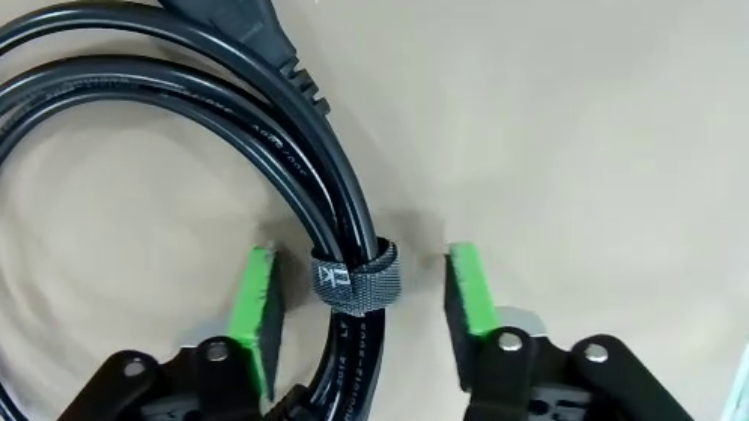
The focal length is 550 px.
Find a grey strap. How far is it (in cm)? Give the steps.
Location: (355, 280)
Endpoints: (317, 293), (400, 268)
Span in the image = sqrt((400 - 317)^2 + (293 - 268)^2) = 87 px
Actual span: about 2.2 cm
Distance = focal length * actual span / span in the image = 550 * 2.2 / 87 = 13.9 cm
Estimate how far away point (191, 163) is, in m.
0.143
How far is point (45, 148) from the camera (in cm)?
13.5
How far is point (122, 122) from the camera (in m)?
0.137
